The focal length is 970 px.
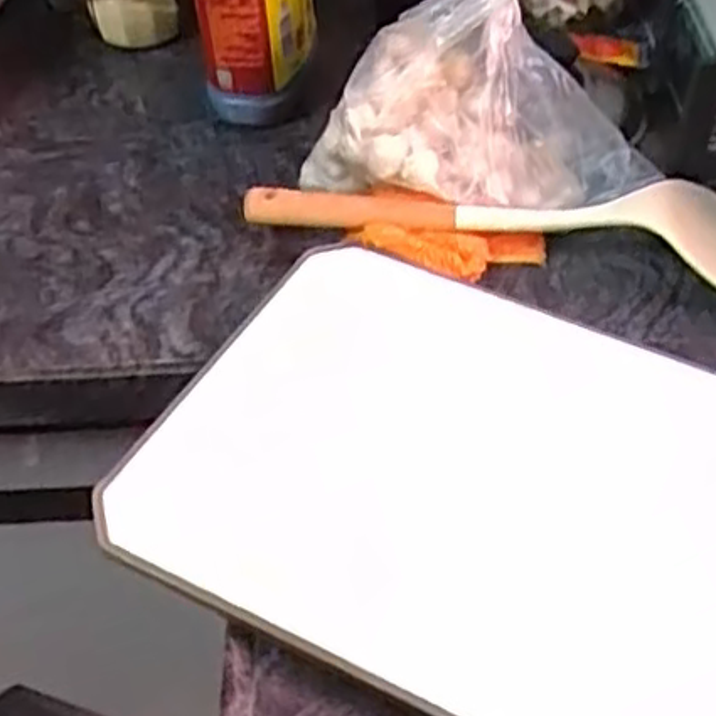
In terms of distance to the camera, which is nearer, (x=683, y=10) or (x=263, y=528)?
(x=263, y=528)

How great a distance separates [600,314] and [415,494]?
170 mm

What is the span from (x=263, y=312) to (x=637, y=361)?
0.232m

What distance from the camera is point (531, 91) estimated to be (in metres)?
0.649

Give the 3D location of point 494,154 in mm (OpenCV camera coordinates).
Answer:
(92, -137, 652)

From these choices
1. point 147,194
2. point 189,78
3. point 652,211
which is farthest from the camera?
point 189,78

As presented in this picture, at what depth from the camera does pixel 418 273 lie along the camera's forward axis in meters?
0.619

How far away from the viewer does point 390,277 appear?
2.038 ft

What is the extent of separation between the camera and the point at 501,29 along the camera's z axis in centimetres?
62.2

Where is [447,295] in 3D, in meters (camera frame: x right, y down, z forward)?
(0.057, -0.039, 0.612)

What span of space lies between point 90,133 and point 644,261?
440mm

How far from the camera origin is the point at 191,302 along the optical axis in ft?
2.119

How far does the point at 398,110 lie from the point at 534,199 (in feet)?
0.358

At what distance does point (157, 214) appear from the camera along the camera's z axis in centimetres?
71.4

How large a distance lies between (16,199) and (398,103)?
300 millimetres

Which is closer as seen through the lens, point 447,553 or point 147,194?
point 447,553

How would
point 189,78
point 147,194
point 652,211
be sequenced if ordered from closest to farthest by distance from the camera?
point 652,211 → point 147,194 → point 189,78

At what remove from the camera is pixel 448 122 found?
0.642 m

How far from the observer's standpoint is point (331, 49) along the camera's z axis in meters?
1.022

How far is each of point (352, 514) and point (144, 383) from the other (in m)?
0.162

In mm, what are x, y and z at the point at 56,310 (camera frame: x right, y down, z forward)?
(-197, -31, 647)

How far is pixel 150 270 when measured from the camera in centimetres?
66.3

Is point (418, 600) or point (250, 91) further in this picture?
point (250, 91)
